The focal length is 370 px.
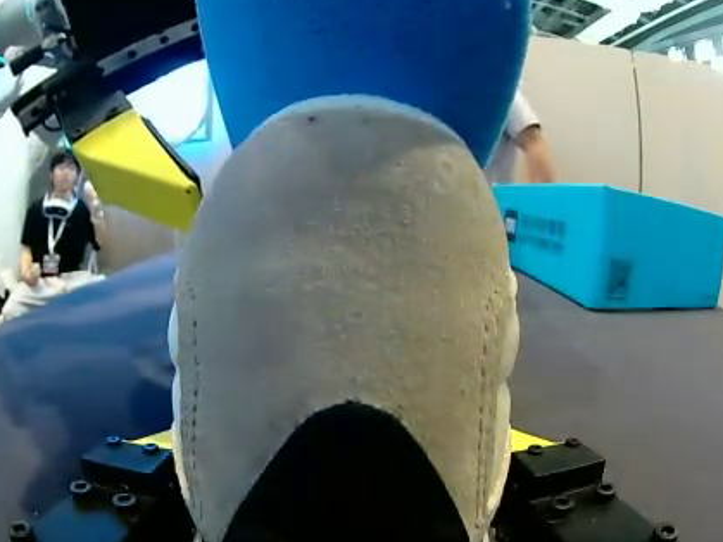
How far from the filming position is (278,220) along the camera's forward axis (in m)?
0.061

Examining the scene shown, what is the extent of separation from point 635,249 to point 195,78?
2090 millimetres

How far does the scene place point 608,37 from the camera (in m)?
3.187

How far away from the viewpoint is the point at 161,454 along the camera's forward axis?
2.88 inches

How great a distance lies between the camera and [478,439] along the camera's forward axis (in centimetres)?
6.1

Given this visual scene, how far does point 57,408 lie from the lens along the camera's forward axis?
0.142 m

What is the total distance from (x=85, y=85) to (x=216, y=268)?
116 millimetres

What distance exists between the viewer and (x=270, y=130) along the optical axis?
0.064 metres

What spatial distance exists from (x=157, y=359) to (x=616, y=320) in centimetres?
43.0

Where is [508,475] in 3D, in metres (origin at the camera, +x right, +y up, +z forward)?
(0.038, -0.051, 0.077)

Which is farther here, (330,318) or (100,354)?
(100,354)

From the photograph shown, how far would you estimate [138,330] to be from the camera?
265mm

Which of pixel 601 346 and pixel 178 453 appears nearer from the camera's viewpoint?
pixel 178 453

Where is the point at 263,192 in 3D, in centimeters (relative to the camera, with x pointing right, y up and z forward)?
(-1.8, 1.4, 6.3)

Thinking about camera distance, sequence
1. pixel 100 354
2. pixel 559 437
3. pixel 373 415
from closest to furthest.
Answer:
1. pixel 373 415
2. pixel 559 437
3. pixel 100 354

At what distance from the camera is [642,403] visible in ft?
0.550

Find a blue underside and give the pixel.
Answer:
(364, 6)

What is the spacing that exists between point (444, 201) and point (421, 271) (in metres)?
0.014
